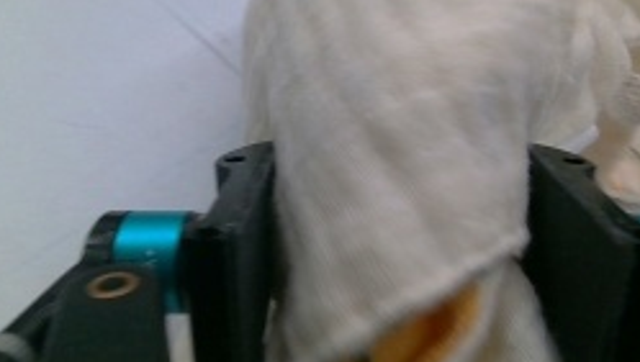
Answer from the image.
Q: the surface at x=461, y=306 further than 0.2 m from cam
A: No
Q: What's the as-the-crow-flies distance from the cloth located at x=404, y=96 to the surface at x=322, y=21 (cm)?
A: Looks like 2.5 cm.
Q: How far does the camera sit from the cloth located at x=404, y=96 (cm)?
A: The camera is 8.6 cm from the cloth located at x=404, y=96.
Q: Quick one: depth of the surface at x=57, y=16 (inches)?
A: Around 7.0 in.
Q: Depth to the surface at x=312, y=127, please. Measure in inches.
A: Approximately 3.6 in.
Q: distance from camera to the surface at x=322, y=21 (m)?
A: Roughly 0.101 m.
